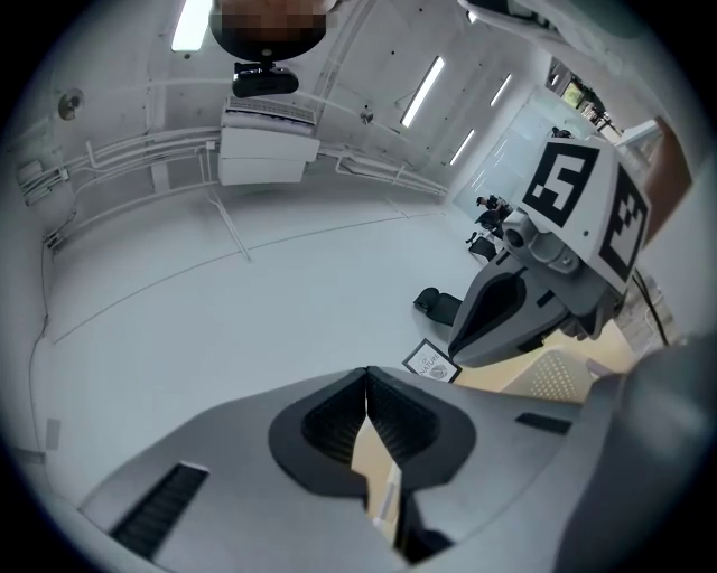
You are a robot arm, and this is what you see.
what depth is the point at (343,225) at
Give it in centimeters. 168.0 cm
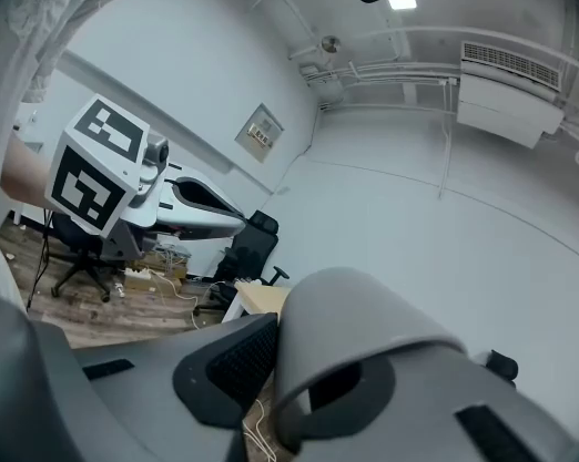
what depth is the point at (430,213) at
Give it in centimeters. 115.6 cm
